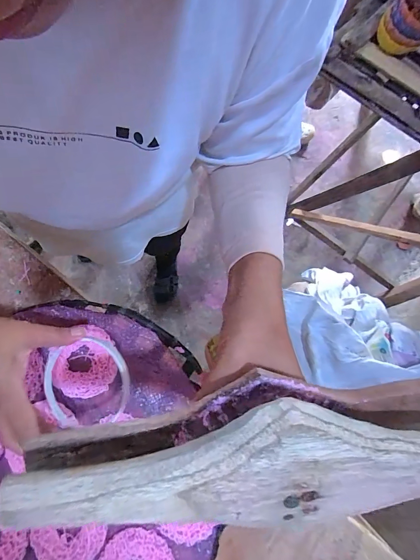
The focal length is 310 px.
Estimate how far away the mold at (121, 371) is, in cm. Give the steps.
Endpoints: (106, 339), (107, 421)
True size ~ 8.0 cm
Size in pixels = sqrt((107 - 106)**2 + (421 - 339)**2) = 82 px
Depth = focal length * true size / size in pixels = 310 * 8.0 / 82 = 30.2 cm
